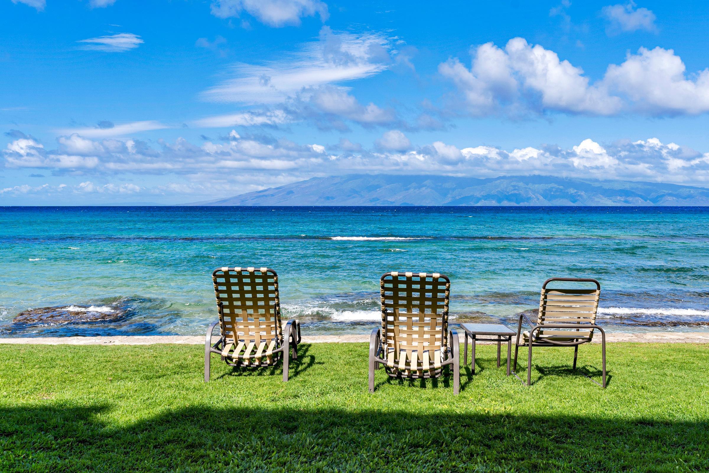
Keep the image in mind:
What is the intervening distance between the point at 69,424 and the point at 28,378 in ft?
6.90

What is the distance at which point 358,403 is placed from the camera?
525 centimetres

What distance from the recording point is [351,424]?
15.5 feet

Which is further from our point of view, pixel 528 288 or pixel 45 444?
pixel 528 288

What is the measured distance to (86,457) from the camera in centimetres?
397

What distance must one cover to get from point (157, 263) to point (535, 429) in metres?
24.8

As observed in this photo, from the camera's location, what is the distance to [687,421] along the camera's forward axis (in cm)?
480

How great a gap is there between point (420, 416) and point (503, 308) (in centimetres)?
1035

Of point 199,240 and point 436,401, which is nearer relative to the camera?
point 436,401

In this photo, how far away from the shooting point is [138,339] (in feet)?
30.3

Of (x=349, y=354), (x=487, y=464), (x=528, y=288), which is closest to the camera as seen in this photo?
(x=487, y=464)

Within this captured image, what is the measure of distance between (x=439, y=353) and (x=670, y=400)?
2.75 meters

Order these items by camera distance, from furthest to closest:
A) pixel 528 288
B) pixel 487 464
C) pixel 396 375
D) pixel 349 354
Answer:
pixel 528 288 > pixel 349 354 > pixel 396 375 > pixel 487 464

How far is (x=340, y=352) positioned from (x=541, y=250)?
93.1 ft

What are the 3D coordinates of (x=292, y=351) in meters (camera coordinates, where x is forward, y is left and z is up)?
(6.87, 0.94, -1.75)

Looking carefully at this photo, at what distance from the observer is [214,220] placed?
3118 inches

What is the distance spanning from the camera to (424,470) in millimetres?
3844

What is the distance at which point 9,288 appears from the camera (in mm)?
17812

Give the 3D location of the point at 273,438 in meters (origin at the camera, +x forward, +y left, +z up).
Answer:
(4.34, 0.78, -1.94)

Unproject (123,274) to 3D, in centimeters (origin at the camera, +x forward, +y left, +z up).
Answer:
(2141, 1092, -178)

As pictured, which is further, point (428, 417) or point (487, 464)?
point (428, 417)

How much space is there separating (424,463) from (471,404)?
148 cm

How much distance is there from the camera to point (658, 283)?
18969 millimetres
